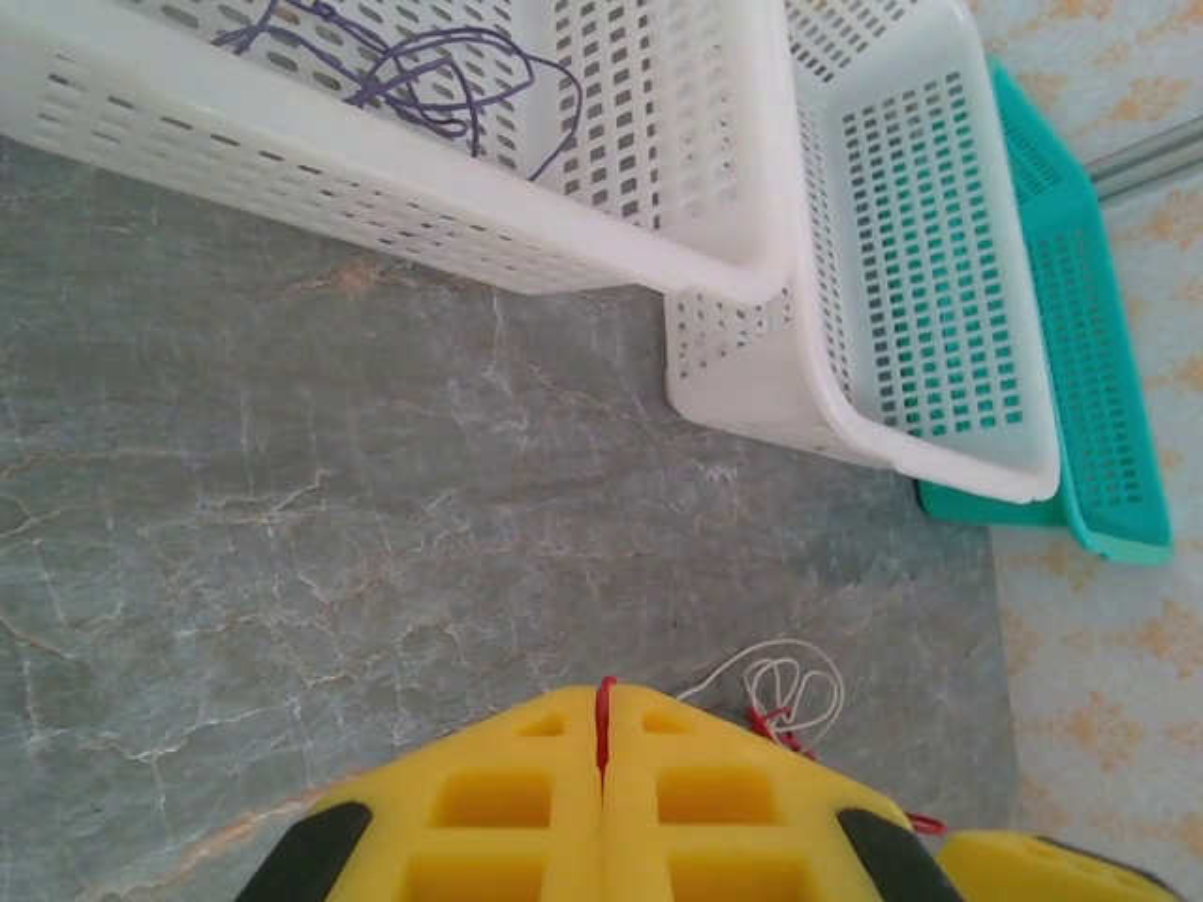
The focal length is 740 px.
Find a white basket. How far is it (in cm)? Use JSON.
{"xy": [662, 198], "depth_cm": 28.6}
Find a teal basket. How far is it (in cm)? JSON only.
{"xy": [1109, 502], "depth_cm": 61.2}
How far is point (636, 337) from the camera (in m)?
0.357
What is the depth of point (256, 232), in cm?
24.1
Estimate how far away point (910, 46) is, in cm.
50.0
